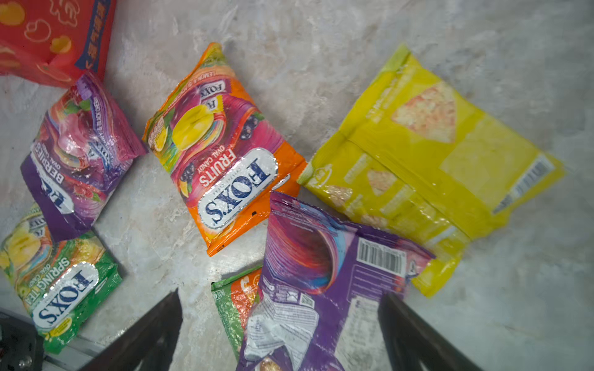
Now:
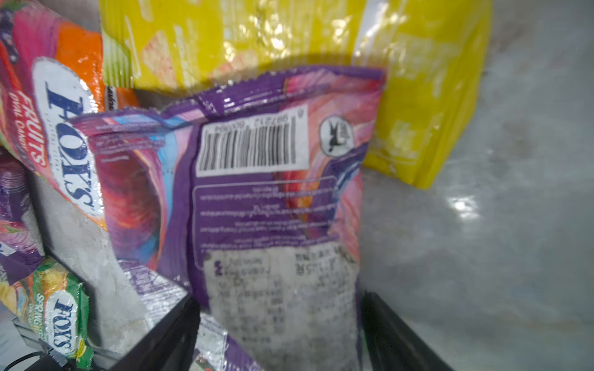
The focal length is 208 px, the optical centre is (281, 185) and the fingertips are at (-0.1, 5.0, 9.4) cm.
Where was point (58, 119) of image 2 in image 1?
[245, 175]
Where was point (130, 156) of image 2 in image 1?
[314, 231]
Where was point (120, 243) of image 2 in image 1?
[295, 272]
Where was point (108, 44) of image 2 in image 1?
[307, 167]
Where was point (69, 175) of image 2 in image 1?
[219, 200]
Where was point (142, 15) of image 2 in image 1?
[344, 178]
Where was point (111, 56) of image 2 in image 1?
[306, 171]
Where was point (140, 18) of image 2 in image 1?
[341, 176]
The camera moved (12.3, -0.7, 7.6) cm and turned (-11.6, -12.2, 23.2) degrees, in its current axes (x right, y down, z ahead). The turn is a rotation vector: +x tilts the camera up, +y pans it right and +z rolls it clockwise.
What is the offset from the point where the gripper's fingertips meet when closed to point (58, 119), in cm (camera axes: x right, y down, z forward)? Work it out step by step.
Match in image 1: (245, 175)
Lens distortion: small
Corrected for the turn = (245, 175) rotated by (11.6, 12.2, -23.2) degrees = (279, 140)
Shift in x = 279 - 58 = 221 px
Pixels from centre = 279 - 281 = -2 px
Depth = (focal length × move right - pixels from centre × move ahead) / shift = (208 × 12.3 - (-2) × 7.6) / 221 = (2558.4 - (-15.2)) / 221 = 2573.6 / 221 = 11.6 cm
Right of the camera ≈ -12.4 cm
Down from the camera ≈ -3.5 cm
From the fingertips = (right, down, depth) - fingertips = (-12.4, -3.5, 11.6) - (-0.1, 5.0, 9.4) = (-12.3, -8.5, 2.2) cm
Would closing now pinch that exact spot? no
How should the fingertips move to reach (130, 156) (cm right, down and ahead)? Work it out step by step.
Match in image 1: (314, 231)
Lens distortion: small
Corrected for the turn = (314, 231) rotated by (11.6, 12.2, -23.2) degrees = (368, 164)
Shift in x = 368 - 130 = 238 px
Pixels from centre = 368 - 281 = 87 px
Depth = (focal length × move right - pixels from centre × move ahead) / shift = (208 × 12.3 - 87 × 7.6) / 238 = (2558.4 - 661.2) / 238 = 1897.2 / 238 = 8.0 cm
Right of the camera = (x - centre x) × depth / focal length = (130 - 281) × 8.0 / 208 = -5.8 cm
Down from the camera = (y - centre y) × depth / focal length = (156 - 185) × 8.0 / 208 = -1.1 cm
From the fingertips = (right, down, depth) - fingertips = (-5.8, -1.1, 8.0) - (-0.1, 5.0, 9.4) = (-5.7, -6.1, -1.4) cm
Would closing now pinch that exact spot? no
